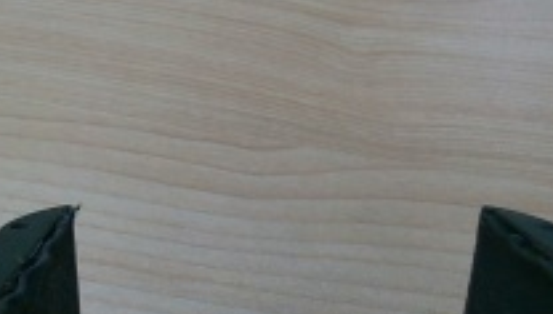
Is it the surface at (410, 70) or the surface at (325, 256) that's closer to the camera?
the surface at (325, 256)
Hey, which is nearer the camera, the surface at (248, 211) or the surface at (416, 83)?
the surface at (248, 211)
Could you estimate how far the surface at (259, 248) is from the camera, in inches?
6.4 inches
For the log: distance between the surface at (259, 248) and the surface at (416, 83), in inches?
3.4 inches
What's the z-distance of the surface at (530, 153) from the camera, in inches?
7.5 inches
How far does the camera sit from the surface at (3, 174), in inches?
6.8 inches
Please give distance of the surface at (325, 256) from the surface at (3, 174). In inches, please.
4.0 inches
